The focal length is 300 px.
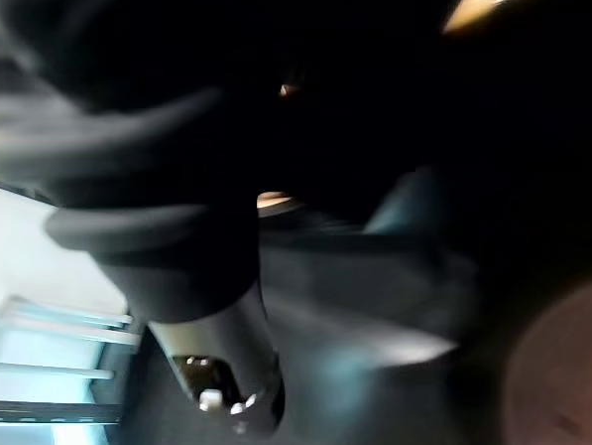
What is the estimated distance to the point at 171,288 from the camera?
59 mm

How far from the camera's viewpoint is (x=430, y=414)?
96mm

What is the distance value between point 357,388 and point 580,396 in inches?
2.46

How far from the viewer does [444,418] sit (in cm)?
9.5

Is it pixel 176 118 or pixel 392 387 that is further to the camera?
pixel 392 387

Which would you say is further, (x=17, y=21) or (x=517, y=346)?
(x=517, y=346)

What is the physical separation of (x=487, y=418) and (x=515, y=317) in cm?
3.2

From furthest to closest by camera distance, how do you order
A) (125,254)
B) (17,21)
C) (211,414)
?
(211,414) → (125,254) → (17,21)

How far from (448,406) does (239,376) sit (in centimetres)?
6.9

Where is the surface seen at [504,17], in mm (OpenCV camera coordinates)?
(63, -62, 95)

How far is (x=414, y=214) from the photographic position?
0.110 m

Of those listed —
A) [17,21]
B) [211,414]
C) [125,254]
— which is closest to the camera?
[17,21]

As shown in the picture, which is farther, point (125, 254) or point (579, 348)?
point (579, 348)

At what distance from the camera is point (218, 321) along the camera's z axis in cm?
6.5

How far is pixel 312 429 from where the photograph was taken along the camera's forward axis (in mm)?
114

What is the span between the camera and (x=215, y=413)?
76 millimetres

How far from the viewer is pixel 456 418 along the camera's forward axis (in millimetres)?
94

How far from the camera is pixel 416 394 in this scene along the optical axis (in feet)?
0.327

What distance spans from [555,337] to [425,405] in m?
0.043

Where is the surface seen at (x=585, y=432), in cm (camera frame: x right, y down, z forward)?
(9.3, 6.8, 9.5)

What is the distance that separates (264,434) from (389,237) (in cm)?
7.7

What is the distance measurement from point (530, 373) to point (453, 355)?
20 millimetres

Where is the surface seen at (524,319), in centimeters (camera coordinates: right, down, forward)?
(7.1, 3.0, 9.6)
